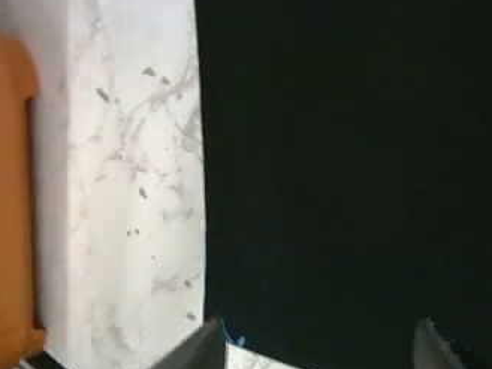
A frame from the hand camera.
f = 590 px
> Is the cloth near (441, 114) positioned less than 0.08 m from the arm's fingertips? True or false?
false
